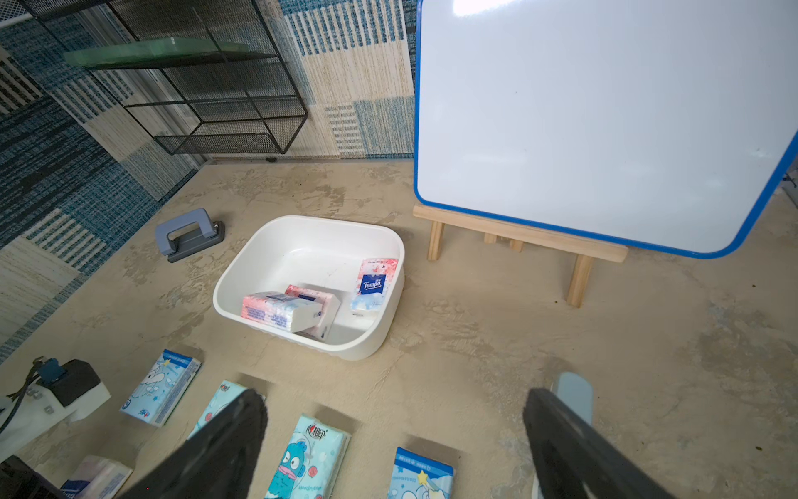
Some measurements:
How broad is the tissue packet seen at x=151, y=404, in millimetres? Probably around 51 mm.
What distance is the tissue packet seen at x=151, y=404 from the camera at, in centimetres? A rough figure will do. That's 34 cm.
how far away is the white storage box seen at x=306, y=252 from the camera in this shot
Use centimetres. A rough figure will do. Around 47 cm.
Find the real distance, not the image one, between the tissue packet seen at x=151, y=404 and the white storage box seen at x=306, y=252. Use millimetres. Approximately 259 mm.
